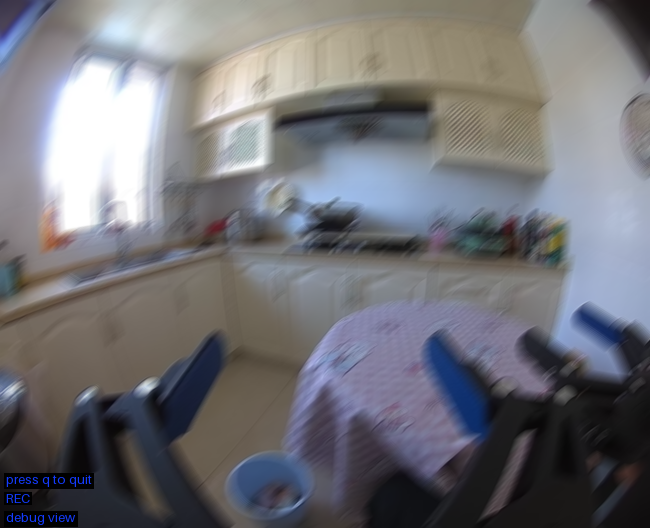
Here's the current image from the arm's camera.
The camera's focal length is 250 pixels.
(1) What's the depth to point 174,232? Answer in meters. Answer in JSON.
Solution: {"estimate_m": 1.7}
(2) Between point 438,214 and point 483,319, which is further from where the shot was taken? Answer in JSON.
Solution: {"estimate": "point 438,214"}
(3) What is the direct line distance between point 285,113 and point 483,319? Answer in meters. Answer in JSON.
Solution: {"estimate_m": 1.7}
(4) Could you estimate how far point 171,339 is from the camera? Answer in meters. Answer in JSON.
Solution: {"estimate_m": 1.1}
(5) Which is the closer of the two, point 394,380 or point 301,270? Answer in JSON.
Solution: {"estimate": "point 394,380"}
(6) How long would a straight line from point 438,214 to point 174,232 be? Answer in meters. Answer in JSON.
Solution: {"estimate_m": 2.0}
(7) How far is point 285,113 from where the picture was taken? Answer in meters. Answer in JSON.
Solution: {"estimate_m": 1.6}
